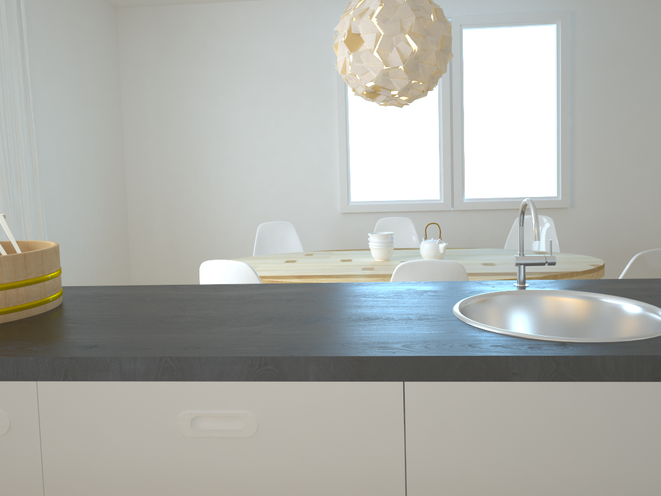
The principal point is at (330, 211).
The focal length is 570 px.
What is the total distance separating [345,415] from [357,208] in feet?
12.9

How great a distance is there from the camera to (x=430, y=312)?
45.4 inches

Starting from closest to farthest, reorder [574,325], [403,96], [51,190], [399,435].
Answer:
[399,435]
[574,325]
[403,96]
[51,190]

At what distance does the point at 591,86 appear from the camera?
4651 millimetres

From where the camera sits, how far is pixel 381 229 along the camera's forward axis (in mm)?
4184

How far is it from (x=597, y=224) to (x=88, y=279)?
4.08 m

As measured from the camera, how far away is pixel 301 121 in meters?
4.86

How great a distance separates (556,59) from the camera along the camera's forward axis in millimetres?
4628

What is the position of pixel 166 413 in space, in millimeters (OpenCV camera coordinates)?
(-265, 326, 925)

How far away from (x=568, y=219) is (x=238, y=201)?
9.13ft

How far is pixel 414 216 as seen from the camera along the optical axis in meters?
4.84

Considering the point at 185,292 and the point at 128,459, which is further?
the point at 185,292

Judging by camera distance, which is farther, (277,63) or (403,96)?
(277,63)

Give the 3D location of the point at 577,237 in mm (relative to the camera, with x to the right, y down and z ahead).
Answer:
(2050, 211, 4744)

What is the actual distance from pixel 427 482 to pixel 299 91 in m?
4.22

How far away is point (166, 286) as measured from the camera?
1.51 meters

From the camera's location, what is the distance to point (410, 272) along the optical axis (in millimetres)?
2166

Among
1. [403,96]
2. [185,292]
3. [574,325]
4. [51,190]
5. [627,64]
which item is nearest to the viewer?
[574,325]

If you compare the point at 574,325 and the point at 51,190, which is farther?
the point at 51,190

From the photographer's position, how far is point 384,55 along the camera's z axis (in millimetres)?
2815

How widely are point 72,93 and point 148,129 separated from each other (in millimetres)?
871

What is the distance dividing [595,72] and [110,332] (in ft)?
15.1

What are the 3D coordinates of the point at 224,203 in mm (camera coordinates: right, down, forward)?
(-922, -71, 4962)
